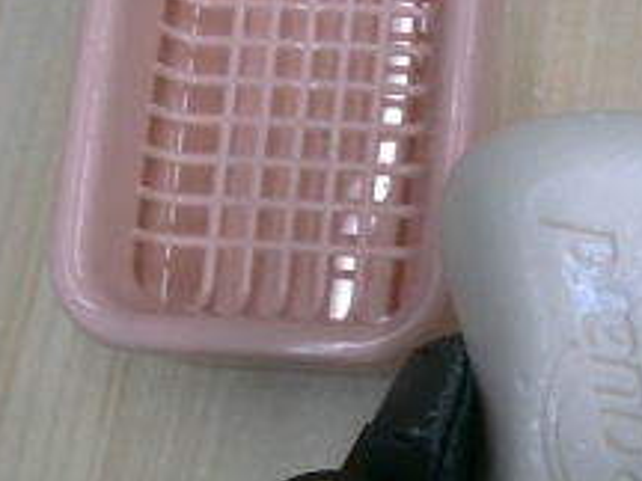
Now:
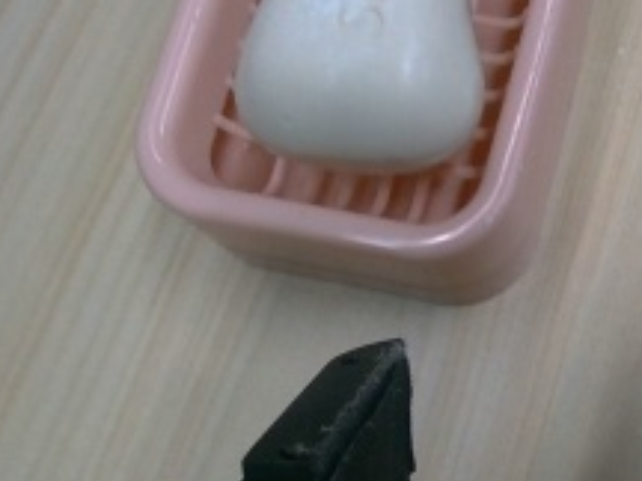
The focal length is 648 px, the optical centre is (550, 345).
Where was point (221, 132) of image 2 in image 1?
[140, 243]
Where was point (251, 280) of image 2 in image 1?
[198, 382]
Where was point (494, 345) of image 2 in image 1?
hidden
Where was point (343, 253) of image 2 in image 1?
[289, 361]
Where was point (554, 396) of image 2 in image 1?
hidden
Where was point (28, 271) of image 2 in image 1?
out of view
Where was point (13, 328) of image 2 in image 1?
out of view
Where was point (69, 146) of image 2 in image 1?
out of view
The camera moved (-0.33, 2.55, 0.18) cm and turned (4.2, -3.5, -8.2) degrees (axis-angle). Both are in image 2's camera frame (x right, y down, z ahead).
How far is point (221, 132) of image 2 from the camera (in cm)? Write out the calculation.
Same point in image 1: (140, 243)
Lens distortion: small
Without the rotation = (140, 243) rotated by (-4.2, 3.5, 8.2) degrees = (212, 242)
Parallax in y = 242 − 132 = 110 px
Pixels from centre = 242 − 345 = -103 px
Depth = (focal length × move down − pixels from centre × move ahead) / parallax = (648 × 2.55 − (-103) × 0.18) / 110 = (1652.4 − (-18.54)) / 110 = 1670.94 / 110 = 15.2 cm
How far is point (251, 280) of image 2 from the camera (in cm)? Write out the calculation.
Same point in image 1: (198, 382)
Lens distortion: small
Without the rotation = (198, 382) rotated by (-4.2, 3.5, 8.2) degrees = (241, 381)
Parallax in y = 381 − 280 = 101 px
Pixels from centre = 381 − 345 = 36 px
Depth = (focal length × move down − pixels from centre × move ahead) / parallax = (648 × 2.55 − 36 × 0.18) / 101 = (1652.4 − 6.48) / 101 = 1645.92 / 101 = 16.3 cm
